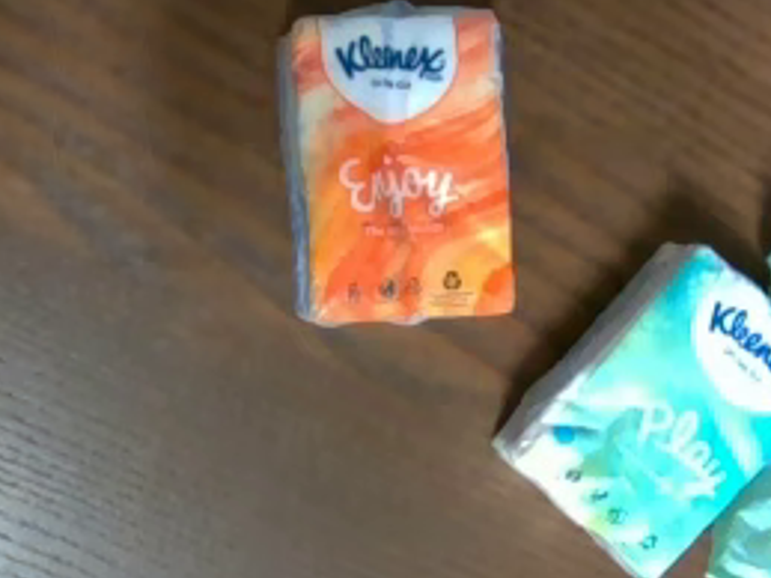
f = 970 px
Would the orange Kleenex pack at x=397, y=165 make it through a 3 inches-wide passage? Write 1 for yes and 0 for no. 1
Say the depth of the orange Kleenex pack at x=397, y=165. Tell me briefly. About 9.1 inches from the camera.
